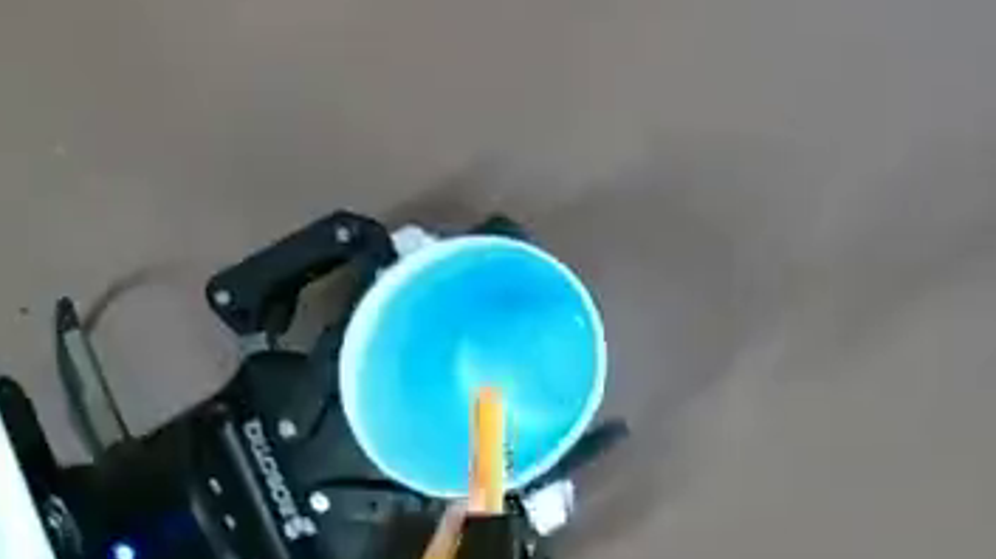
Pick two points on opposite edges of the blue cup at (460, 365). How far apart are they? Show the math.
Actual span ≈ 7.7 cm
Endpoints: (339, 365), (605, 365)
Apparent span = 605 - 339 = 266 px
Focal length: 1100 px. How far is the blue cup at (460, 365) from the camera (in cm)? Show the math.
Depth = focal length · actual span / apparent span = 1100 · 7.7 / 266 = 31.8 cm
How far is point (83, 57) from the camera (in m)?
0.460
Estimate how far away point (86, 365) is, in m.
0.449
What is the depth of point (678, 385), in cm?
38.7
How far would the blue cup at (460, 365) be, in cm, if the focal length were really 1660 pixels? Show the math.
Depth = focal length · actual span / apparent span = 1660 · 7.7 / 266 = 48.1 cm
